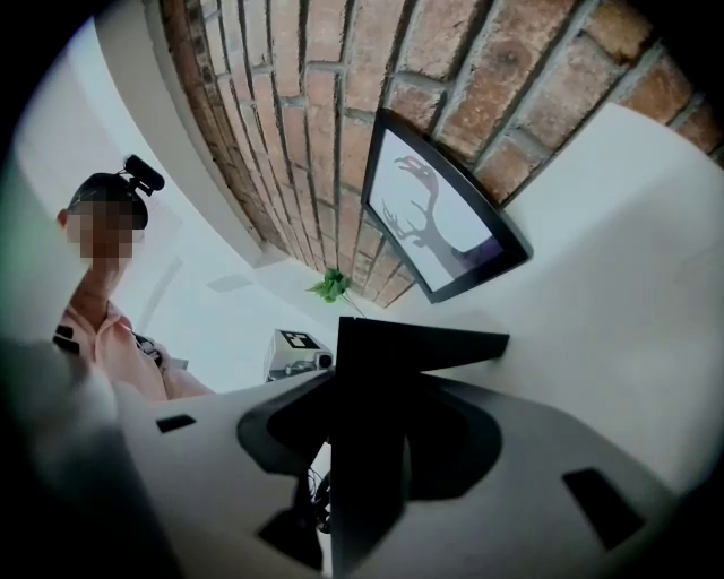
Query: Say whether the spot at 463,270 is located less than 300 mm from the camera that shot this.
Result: Yes
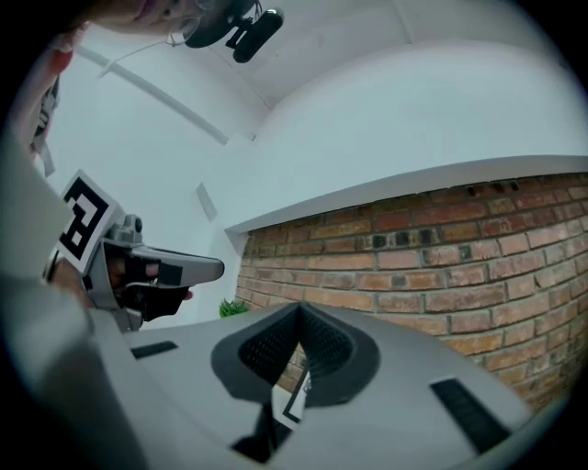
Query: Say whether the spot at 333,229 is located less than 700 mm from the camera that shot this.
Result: Yes
